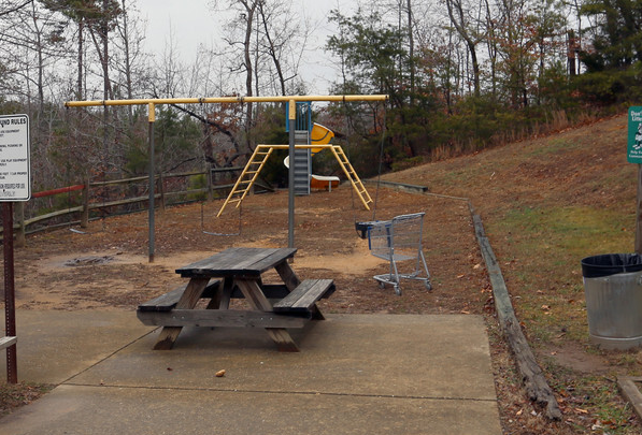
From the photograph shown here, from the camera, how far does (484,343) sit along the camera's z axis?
6.96m

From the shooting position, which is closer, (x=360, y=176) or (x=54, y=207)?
(x=54, y=207)

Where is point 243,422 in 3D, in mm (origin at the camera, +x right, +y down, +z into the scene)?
(-464, 1217, 5028)

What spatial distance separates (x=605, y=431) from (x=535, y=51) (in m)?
33.9

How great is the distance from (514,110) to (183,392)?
30851mm

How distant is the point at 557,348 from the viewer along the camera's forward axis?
6.80 metres

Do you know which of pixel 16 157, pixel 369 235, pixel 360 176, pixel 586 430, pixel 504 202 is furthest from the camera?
pixel 360 176

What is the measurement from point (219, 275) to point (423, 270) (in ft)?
16.2

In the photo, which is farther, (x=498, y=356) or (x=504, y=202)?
(x=504, y=202)

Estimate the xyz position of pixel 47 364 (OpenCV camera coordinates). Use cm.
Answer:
(-212, 114, 645)

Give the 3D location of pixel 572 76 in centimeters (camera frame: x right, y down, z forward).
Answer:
(912, -514, 3078)

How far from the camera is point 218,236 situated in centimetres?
1606

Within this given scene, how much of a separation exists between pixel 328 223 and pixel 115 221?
4948mm

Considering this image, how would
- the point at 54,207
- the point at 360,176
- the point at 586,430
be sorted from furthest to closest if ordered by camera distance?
1. the point at 360,176
2. the point at 54,207
3. the point at 586,430

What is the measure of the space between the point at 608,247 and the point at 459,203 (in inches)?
340

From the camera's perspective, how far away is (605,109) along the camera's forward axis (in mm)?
29820

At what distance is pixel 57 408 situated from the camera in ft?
17.5

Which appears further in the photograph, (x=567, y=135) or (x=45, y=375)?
(x=567, y=135)

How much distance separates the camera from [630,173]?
17.4 m

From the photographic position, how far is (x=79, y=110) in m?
28.4

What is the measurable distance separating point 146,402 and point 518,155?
70.6ft

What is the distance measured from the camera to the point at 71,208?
58.7ft

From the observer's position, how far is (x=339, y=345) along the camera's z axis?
7.00 metres
